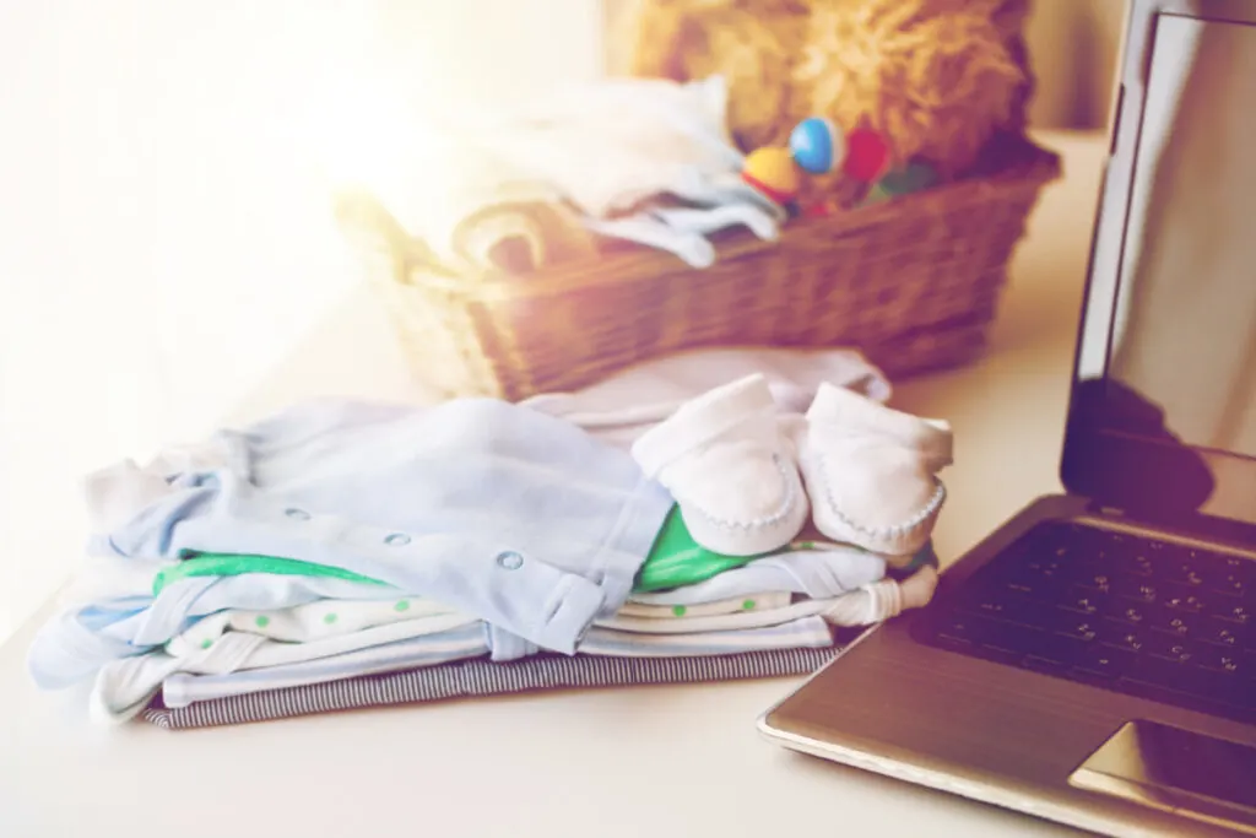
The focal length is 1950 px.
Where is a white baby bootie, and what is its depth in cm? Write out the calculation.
Pixel: (729, 469)
Edge pixels: (688, 401), (777, 549)
Span in the image = √((777 - 688)² + (549 - 401)²) = 173 px
Physical span ≈ 6.5 cm
Distance = focal length × physical span / span in the image = 1950 × 6.5 / 173 = 73.3 cm
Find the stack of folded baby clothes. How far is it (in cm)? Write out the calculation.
Pixel: (494, 549)
Edge pixels: (37, 637), (941, 499)
Span in the image = √((941 - 37)² + (637 - 499)²) = 914 px
Physical span ≈ 33.9 cm
Distance = focal length × physical span / span in the image = 1950 × 33.9 / 914 = 72.3 cm
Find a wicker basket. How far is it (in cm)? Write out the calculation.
Pixel: (732, 301)
Edge pixels: (401, 335), (1013, 246)
Span in the image = √((1013 - 401)² + (335 - 246)²) = 618 px
Physical span ≈ 28.4 cm
Distance = focal length × physical span / span in the image = 1950 × 28.4 / 618 = 89.6 cm
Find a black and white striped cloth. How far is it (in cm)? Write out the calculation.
Pixel: (481, 681)
Edge pixels: (140, 717), (838, 650)
Span in the image = √((838 - 140)² + (717 - 650)²) = 701 px
Physical span ≈ 25.6 cm
Distance = focal length × physical span / span in the image = 1950 × 25.6 / 701 = 71.2 cm
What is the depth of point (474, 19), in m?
1.195
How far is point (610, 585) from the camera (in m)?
0.706
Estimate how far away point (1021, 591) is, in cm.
73.5
